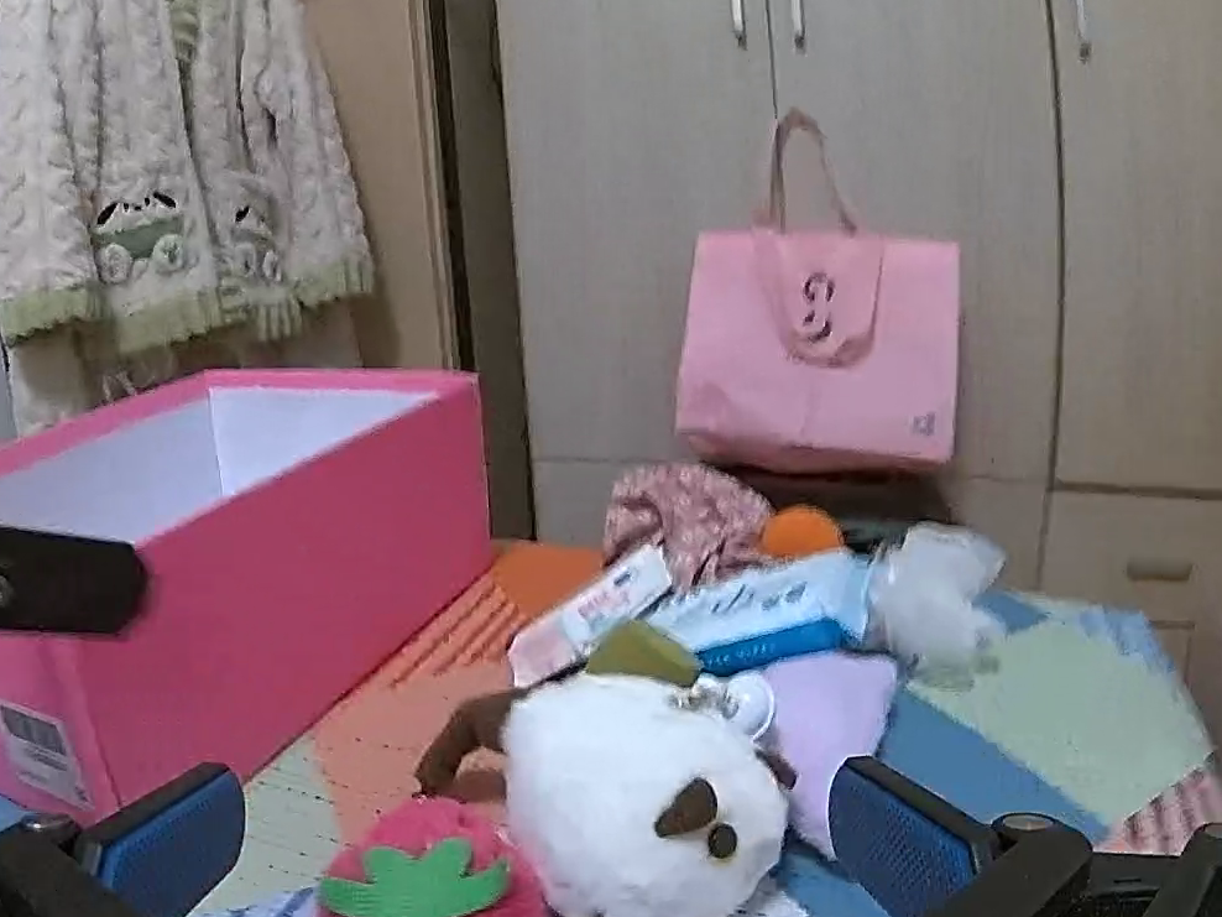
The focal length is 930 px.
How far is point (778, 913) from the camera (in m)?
0.262
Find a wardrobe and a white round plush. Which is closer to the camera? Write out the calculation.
Wardrobe: at (898, 76), depth ≈ 92.9 cm
White round plush: at (638, 818), depth ≈ 23.7 cm
Compare the depths: 23.7 < 92.9
Closer to the camera: white round plush
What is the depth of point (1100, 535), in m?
1.048
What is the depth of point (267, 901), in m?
0.280
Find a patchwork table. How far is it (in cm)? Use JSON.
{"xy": [1046, 694], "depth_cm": 36.2}
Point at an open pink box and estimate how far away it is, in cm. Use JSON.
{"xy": [255, 558], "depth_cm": 33.5}
